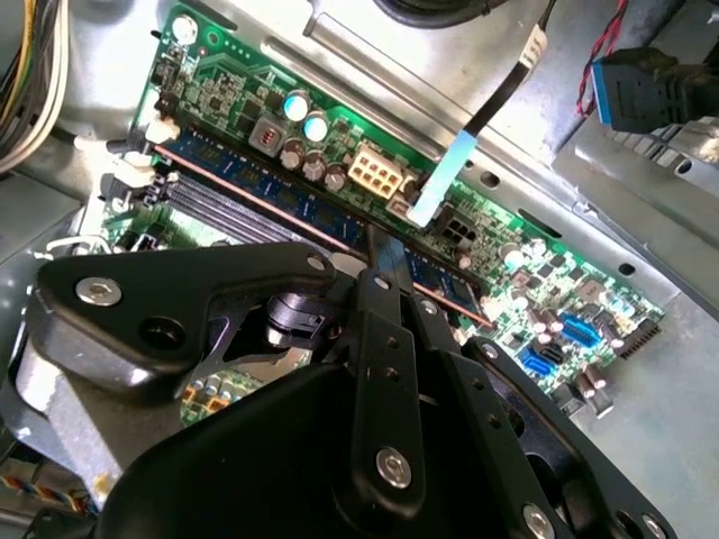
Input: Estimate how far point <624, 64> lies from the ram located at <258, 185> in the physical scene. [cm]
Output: 11.7 cm
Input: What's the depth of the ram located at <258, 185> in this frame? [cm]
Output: 15.2 cm
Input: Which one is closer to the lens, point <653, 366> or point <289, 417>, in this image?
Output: Point <289, 417>
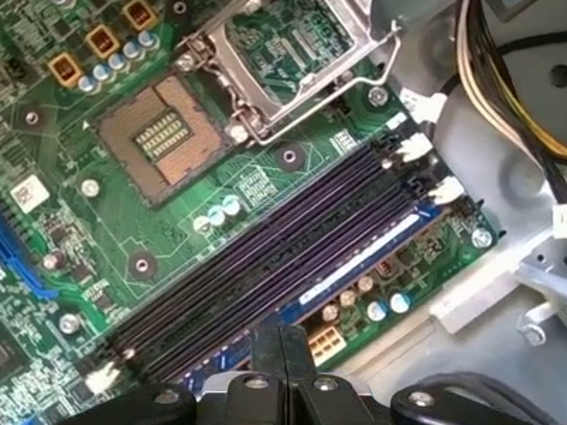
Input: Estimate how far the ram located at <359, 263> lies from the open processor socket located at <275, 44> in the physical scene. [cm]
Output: 9.3 cm
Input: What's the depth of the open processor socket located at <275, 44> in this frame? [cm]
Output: 22.4 cm
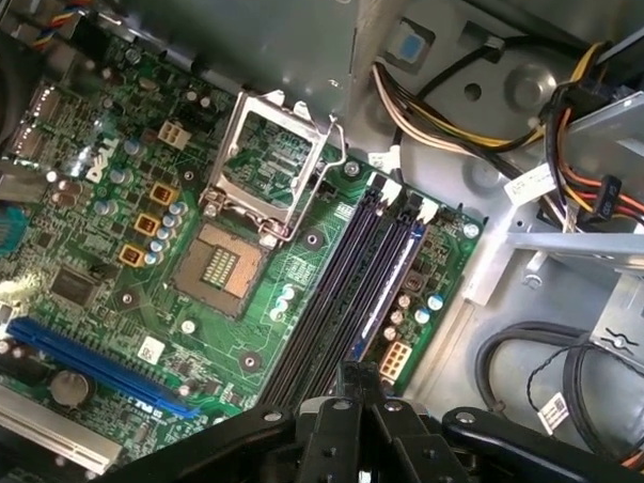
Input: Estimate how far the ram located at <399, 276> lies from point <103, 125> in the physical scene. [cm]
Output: 17.8 cm
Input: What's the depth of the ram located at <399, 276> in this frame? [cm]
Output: 19.7 cm
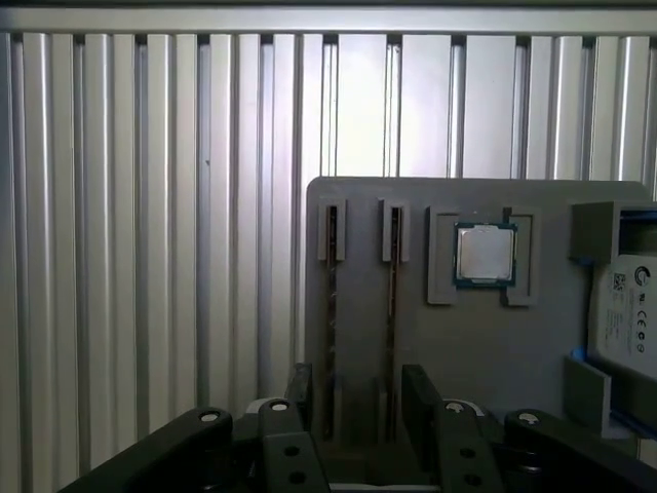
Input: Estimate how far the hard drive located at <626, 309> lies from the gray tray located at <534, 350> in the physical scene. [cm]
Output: 5.6 cm
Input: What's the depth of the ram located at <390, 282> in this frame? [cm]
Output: 24.3 cm
